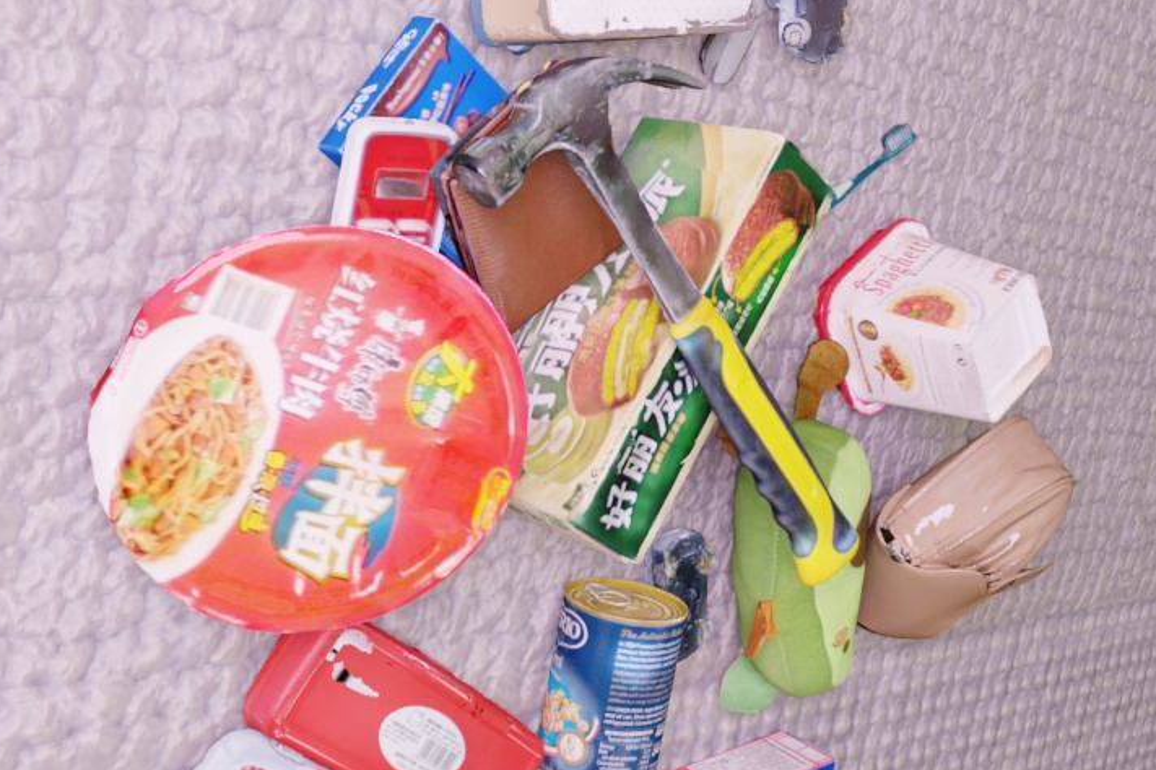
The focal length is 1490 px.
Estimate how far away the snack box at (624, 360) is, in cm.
81.9
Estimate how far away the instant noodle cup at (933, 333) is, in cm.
100.5
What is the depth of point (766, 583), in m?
0.93
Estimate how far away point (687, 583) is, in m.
0.93
